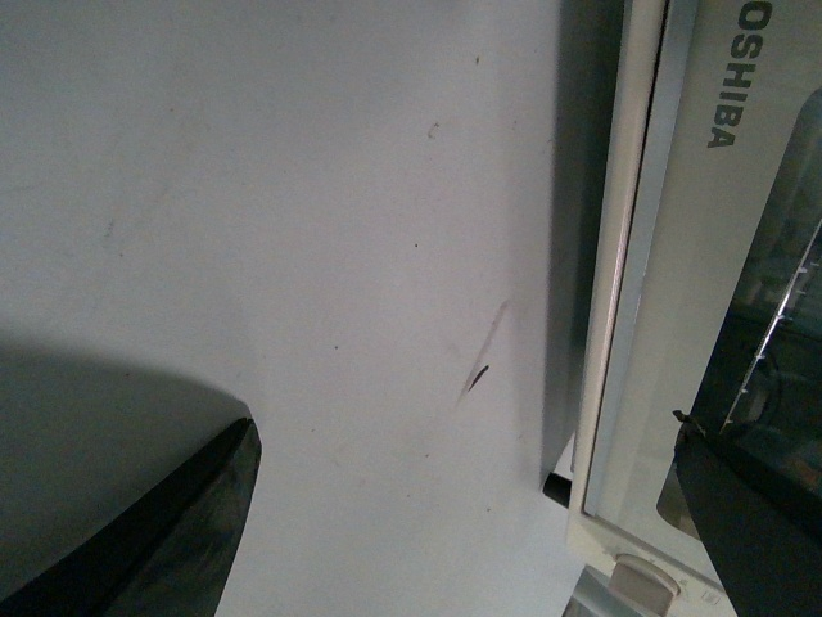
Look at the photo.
Where is the oven at pixel 719,193 relative to my fingertips, in my own frame in centimetres? Just the number. Count right and down and forward as positive.
=> [7.9, -2.7, 6.5]
